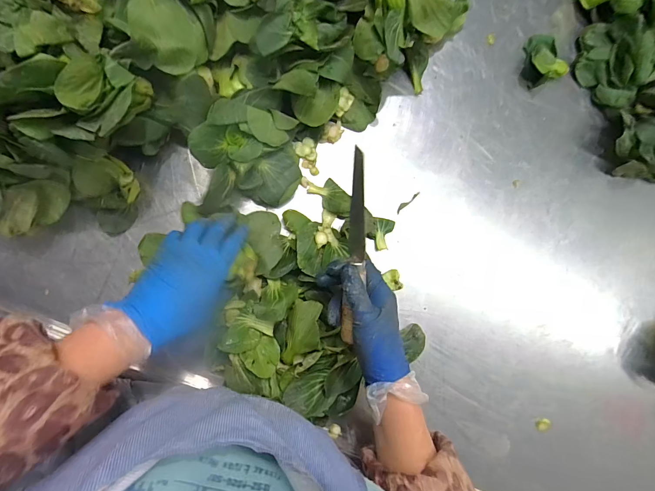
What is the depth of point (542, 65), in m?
0.456
